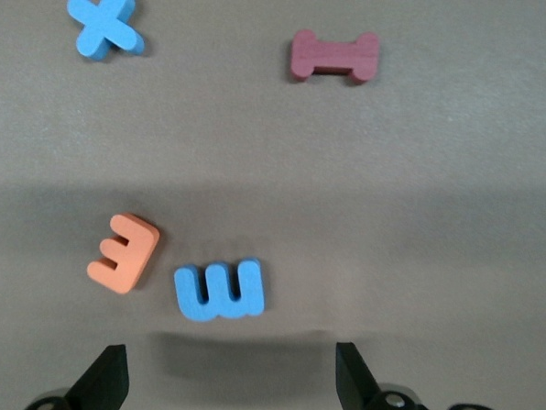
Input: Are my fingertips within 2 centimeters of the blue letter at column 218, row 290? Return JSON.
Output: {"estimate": false}
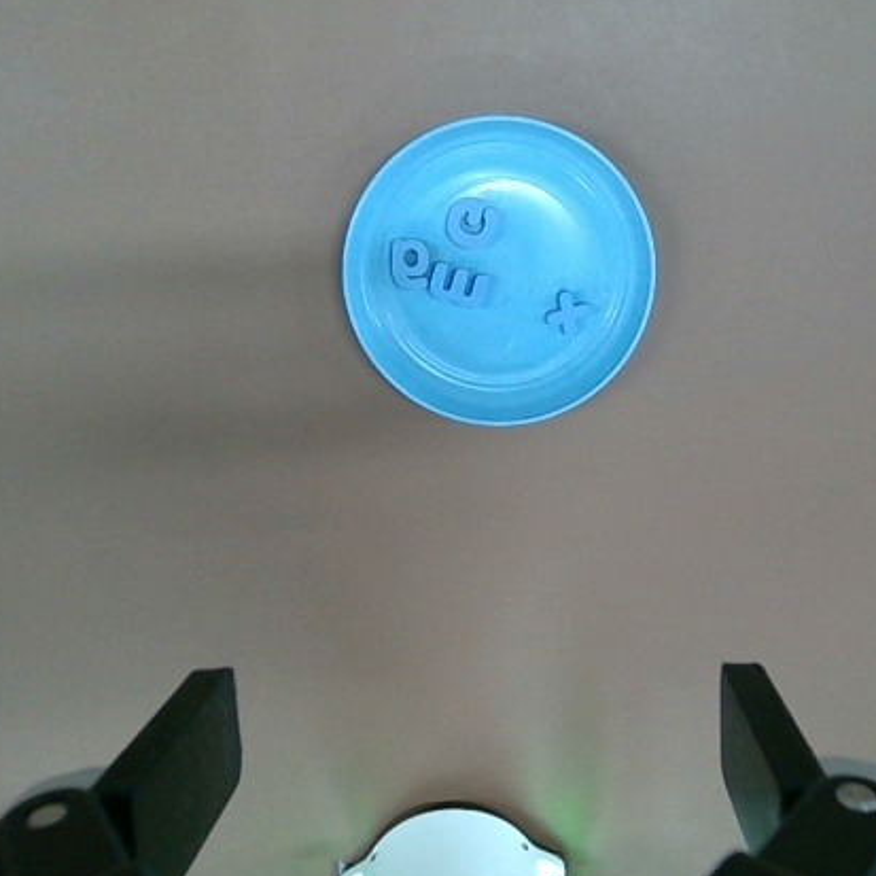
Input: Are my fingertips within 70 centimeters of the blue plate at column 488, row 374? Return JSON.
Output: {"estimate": true}
